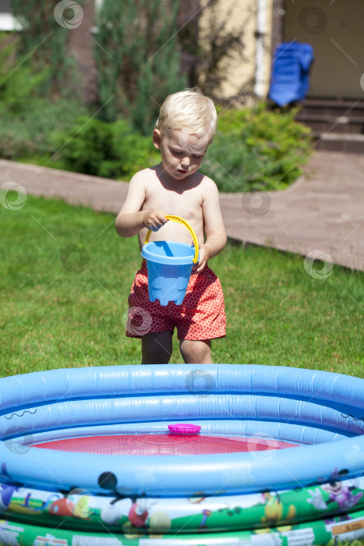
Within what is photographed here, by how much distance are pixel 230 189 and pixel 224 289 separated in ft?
10.8

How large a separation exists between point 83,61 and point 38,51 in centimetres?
69

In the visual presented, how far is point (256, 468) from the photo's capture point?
6.33ft

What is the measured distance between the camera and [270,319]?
14.4 feet

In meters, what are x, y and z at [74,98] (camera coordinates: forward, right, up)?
(11.43, -1.62, 2.63)

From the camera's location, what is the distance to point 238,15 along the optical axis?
40.2ft

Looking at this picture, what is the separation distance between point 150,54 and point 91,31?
5.07 ft

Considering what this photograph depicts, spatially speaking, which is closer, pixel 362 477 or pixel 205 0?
pixel 362 477

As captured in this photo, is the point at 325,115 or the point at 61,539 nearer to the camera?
the point at 61,539

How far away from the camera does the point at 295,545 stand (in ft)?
6.56

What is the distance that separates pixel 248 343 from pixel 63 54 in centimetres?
872

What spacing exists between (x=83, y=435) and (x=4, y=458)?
1.01 metres

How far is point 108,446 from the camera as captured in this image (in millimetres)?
2908

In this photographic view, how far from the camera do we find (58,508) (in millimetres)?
1946

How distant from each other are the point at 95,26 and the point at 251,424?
8882 mm

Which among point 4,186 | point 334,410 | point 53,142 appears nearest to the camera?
point 334,410

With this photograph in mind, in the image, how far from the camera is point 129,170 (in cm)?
911

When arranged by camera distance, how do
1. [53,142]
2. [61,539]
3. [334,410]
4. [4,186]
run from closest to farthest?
1. [61,539]
2. [334,410]
3. [4,186]
4. [53,142]

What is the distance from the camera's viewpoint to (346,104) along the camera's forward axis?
39.6ft

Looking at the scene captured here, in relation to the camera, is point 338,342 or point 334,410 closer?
point 334,410

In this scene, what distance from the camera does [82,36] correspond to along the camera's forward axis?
11703mm

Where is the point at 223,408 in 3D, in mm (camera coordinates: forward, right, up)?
(3129, 170, -558)

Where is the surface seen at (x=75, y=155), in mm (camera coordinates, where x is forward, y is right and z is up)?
(9320, -1303, 1442)
